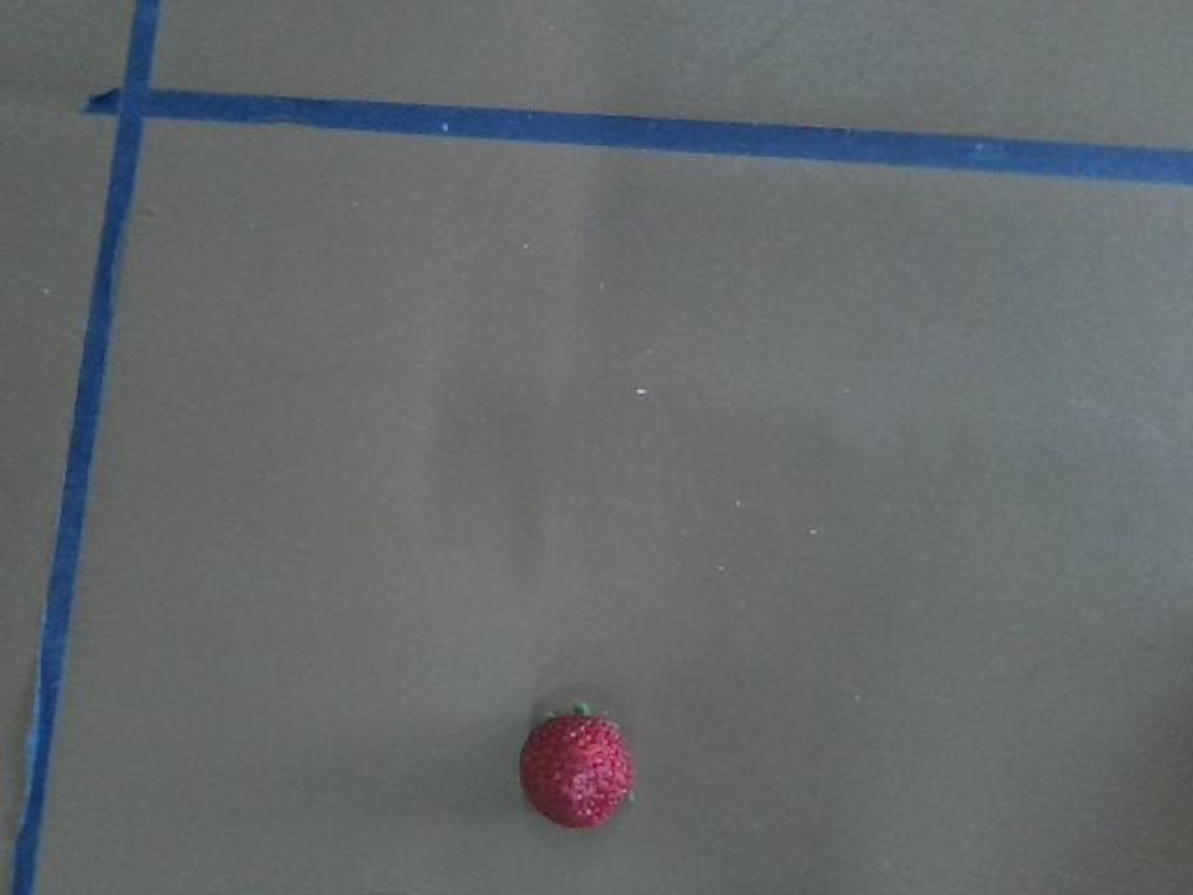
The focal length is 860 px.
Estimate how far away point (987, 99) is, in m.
0.253
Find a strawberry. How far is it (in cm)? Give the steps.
Position in the image: (578, 765)
Opposite edges: (550, 718), (602, 821)
Apparent span = √((602 − 550)² + (821 − 718)²) = 115 px
True span ≈ 3.1 cm
Distance from the camera = focal length × true span / apparent span = 860 × 3.1 / 115 = 23.2 cm
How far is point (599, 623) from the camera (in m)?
0.263
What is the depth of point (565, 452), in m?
0.267
